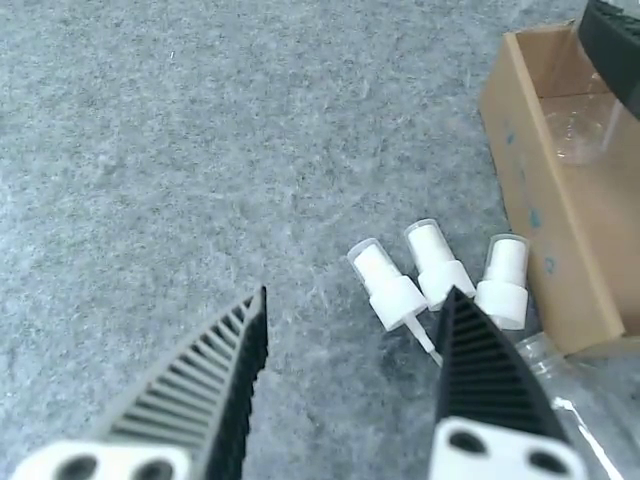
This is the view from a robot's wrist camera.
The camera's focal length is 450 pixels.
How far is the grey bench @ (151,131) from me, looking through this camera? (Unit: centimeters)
approx. 25.6 centimeters

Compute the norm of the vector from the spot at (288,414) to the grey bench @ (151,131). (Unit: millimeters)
approx. 170 millimeters

